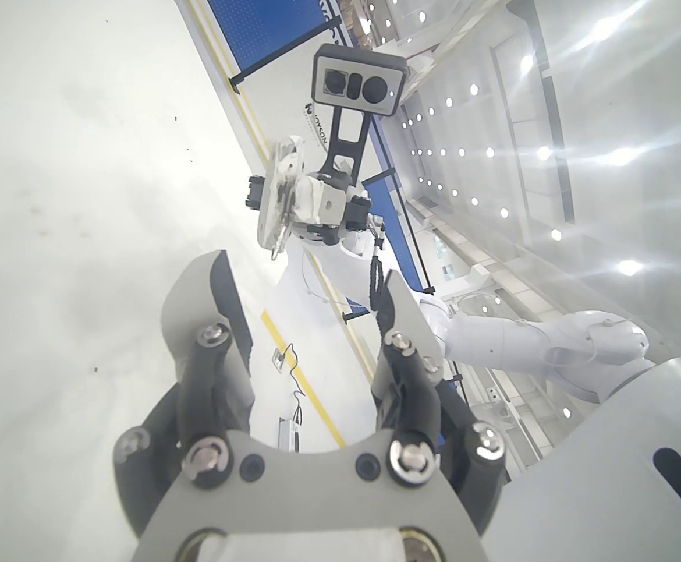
In camera coordinates, the surface at x=529, y=398 has a depth of five hundred one centimetres.
The z-distance from the camera to the surface at x=578, y=162 is three hundred ninety-four centimetres.
From where the picture was taken, the surface at x=330, y=438 is about two hundred one centimetres away.
The camera is separated from the surface at x=411, y=187 by eight hundred three centimetres.
The surface at x=415, y=202 lies at roughly seven hundred ninety-one centimetres from the camera.
The distance separating the surface at x=415, y=202 and the surface at x=411, y=187 is roughly forty-nine centimetres.
The distance of the surface at x=500, y=279 from the surface at x=529, y=398 is about two hundred forty-four centimetres.
